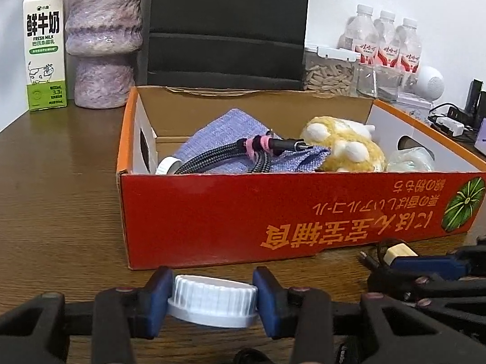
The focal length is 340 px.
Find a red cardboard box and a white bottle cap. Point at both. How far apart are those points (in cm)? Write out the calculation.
Red cardboard box: at (180, 220), depth ≈ 19.7 cm
White bottle cap: at (200, 299), depth ≈ 12.0 cm
Difference in the image plane ≈ 2.7 cm
Depth difference = 19.7 − 12.0 = 7.7 cm
Total distance = √(difference in the image plane² + depth difference²) = √(2.7² + 7.7²) = 8.2 cm
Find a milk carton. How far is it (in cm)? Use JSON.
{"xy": [45, 19], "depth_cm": 46.5}
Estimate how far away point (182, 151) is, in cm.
32.4
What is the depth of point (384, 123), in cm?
41.0
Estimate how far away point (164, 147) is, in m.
0.40
